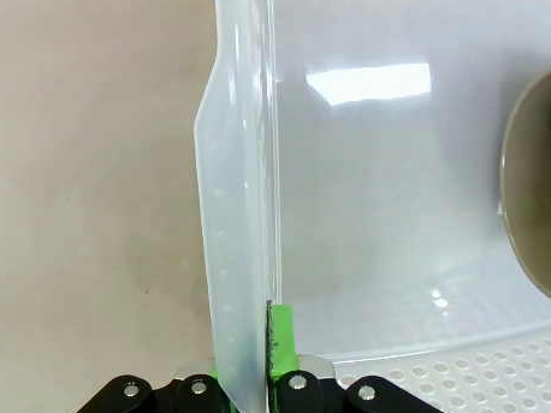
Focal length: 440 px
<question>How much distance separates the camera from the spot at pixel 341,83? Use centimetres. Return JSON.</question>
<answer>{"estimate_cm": 15.6}</answer>
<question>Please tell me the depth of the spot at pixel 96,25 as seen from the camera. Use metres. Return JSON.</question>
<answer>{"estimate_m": 0.141}</answer>
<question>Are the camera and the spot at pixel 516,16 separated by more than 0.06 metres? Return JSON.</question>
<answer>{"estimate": true}</answer>
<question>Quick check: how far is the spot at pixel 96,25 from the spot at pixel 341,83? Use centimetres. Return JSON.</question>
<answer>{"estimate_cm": 9.3}</answer>
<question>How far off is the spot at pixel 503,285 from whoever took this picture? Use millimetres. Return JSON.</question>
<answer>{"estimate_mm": 194}</answer>
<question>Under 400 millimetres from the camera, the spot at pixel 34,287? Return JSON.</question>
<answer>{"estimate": true}</answer>
